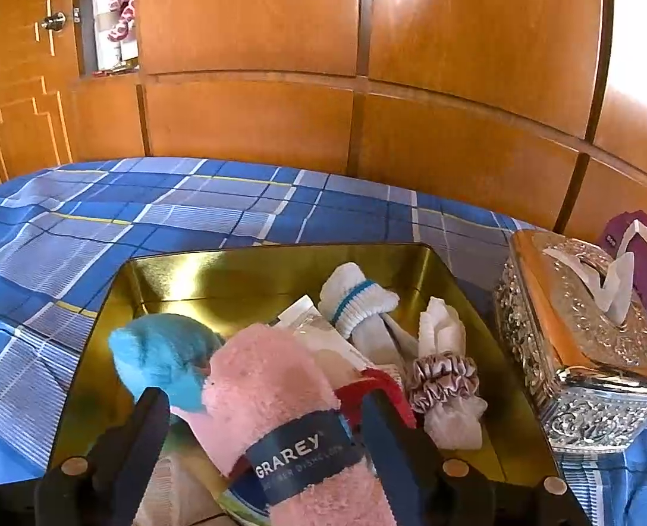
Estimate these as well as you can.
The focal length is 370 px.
Please tell me the depth of the surface at x=338, y=110 as seen from the camera.
Options: 10.5 inches | 21.2 inches | 14.9 inches | 30.1 inches
=> 21.2 inches
Please tell me the depth of the surface at x=265, y=268 as seen from the camera.
Options: 12.5 inches | 22.1 inches
=> 12.5 inches
Please tell me the depth of the surface at x=571, y=296 as seen from the camera.
Options: 8.2 inches | 19.3 inches | 12.6 inches | 5.4 inches
=> 8.2 inches
Please tell me the depth of the surface at x=273, y=219 as seen from the camera.
Options: 34.3 inches | 17.3 inches
=> 17.3 inches
